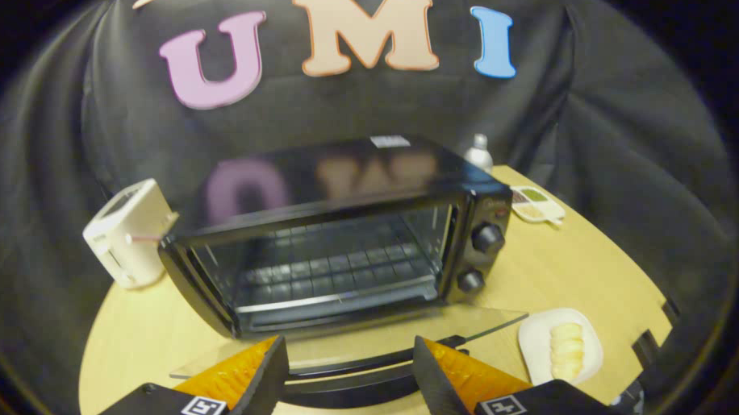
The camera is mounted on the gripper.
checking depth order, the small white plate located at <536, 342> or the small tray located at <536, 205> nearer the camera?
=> small white plate
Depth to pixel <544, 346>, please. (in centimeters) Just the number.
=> 24.0
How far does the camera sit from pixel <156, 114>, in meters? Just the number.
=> 0.527
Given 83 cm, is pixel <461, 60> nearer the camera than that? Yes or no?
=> yes
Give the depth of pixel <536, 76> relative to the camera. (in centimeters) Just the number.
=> 64.0
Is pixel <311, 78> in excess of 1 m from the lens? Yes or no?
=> no
